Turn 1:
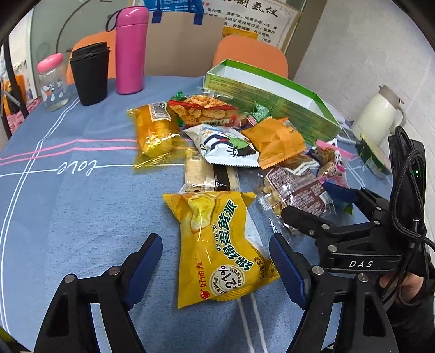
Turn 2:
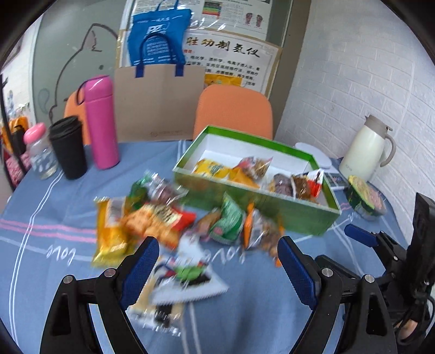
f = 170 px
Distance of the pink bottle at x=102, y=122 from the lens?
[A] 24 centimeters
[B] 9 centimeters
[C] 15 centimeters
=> A
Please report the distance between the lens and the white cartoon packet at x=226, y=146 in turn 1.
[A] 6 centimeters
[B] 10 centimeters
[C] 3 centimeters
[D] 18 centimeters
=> D
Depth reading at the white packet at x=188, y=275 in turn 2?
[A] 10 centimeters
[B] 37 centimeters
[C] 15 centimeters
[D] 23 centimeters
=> C
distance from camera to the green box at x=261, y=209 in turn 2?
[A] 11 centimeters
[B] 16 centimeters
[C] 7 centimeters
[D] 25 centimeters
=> D
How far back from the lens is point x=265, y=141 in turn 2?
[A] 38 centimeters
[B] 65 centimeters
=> A
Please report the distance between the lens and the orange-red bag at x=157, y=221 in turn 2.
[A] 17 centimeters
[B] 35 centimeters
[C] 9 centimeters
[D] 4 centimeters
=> A
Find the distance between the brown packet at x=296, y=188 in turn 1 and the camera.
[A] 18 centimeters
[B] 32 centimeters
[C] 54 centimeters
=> A
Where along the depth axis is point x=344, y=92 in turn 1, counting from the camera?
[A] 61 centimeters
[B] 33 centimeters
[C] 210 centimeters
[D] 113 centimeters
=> A
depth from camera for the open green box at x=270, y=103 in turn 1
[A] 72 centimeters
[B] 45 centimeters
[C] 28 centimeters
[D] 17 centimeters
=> C
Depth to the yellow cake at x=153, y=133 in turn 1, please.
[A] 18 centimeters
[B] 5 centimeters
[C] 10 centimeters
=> A
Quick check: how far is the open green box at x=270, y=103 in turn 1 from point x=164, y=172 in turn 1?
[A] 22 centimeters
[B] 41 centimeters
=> A
